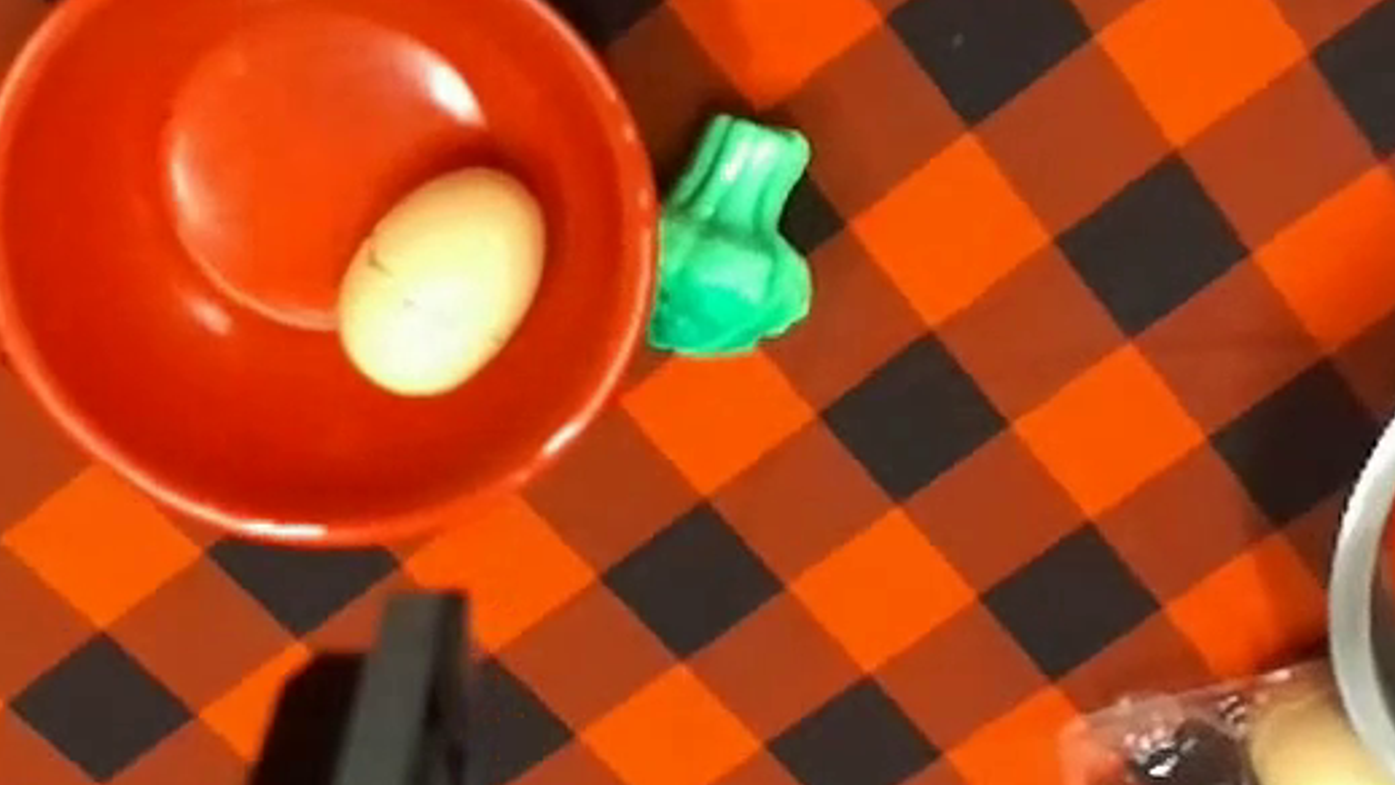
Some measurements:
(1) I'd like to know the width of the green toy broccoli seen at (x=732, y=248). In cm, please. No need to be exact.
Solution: 3 centimetres
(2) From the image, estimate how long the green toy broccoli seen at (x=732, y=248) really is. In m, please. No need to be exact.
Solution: 0.06 metres
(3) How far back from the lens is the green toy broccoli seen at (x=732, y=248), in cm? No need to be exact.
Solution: 49 centimetres
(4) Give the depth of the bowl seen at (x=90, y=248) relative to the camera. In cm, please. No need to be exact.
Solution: 51 centimetres
